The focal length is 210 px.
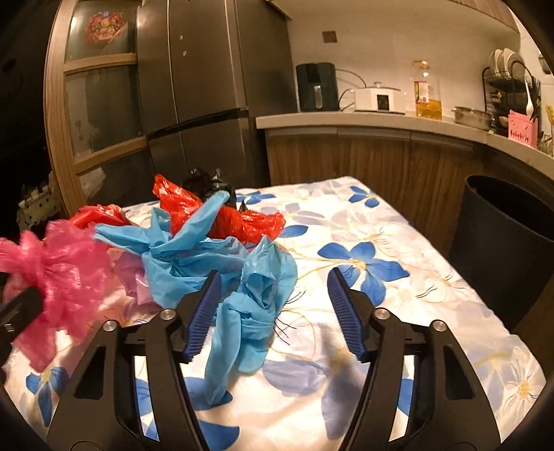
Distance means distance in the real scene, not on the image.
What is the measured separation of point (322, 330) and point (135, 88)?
153.2cm

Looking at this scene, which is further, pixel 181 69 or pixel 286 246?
pixel 181 69

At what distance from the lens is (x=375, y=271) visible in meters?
0.201

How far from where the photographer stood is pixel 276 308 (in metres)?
0.162

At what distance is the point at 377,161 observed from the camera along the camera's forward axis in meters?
0.727

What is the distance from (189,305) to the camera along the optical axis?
8.3 centimetres

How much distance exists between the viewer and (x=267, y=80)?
85.9 cm

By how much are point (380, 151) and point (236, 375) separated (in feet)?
2.681

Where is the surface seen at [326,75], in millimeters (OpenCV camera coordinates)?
(270, -799, 900)

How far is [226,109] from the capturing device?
0.732 m

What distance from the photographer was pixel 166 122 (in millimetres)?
888

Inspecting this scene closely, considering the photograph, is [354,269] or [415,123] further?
[415,123]

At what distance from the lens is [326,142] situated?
77.8 centimetres

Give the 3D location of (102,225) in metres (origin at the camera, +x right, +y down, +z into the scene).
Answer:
(-0.142, 0.001, 0.129)

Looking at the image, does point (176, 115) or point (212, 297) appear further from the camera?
point (176, 115)

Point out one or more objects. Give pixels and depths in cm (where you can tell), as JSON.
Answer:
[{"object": "black trash bin", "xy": [502, 250]}, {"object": "crumpled blue bag", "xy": [260, 298], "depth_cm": 14.2}, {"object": "black bag", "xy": [207, 183], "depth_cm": 22.5}, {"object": "counter", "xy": [381, 119], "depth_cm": 63.3}, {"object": "cloth", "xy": [398, 312]}]

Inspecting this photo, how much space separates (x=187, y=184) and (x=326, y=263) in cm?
17.4

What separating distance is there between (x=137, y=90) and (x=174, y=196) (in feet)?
4.429
